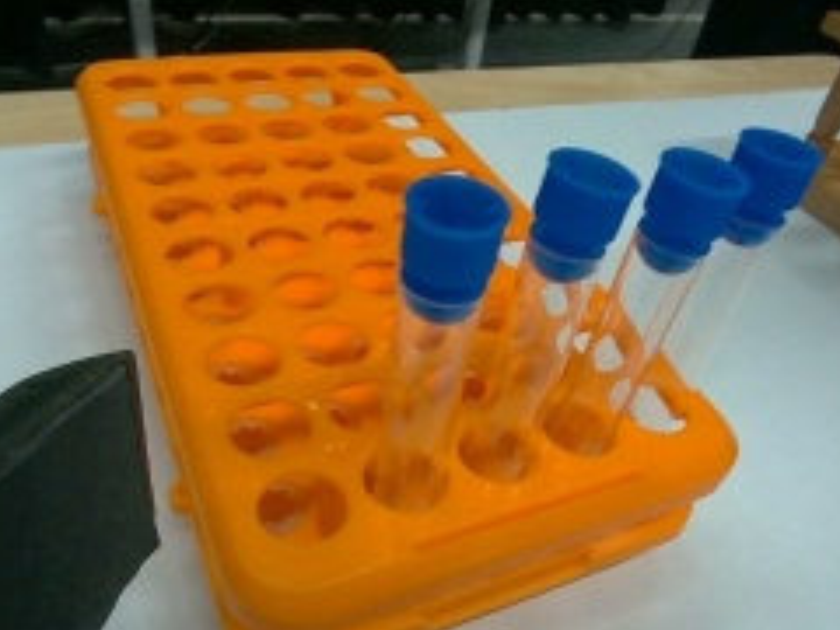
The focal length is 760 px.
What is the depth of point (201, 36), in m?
1.897
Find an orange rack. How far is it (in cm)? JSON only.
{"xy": [264, 152], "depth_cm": 25.4}
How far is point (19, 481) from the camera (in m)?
0.065
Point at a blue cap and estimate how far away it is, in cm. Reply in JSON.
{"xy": [456, 222], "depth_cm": 11.8}
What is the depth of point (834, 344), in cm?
30.3
